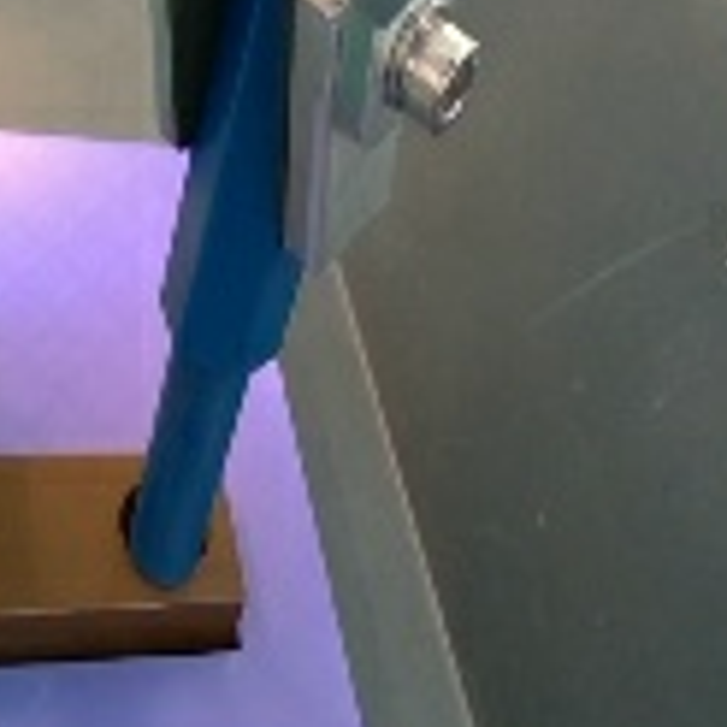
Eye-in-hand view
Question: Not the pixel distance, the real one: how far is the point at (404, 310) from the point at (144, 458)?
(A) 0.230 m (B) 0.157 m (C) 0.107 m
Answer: (B)

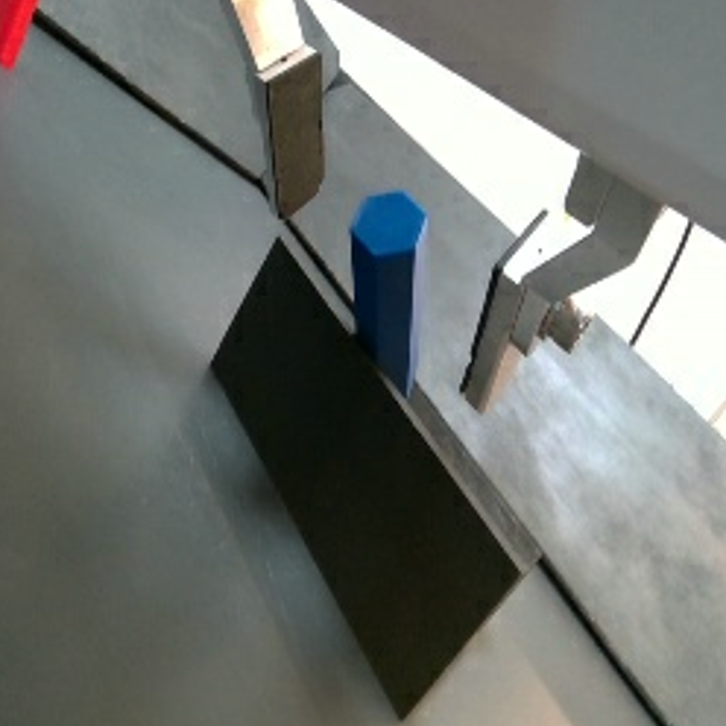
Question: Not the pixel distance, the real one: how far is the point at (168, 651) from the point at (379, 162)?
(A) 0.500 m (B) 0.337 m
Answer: (A)

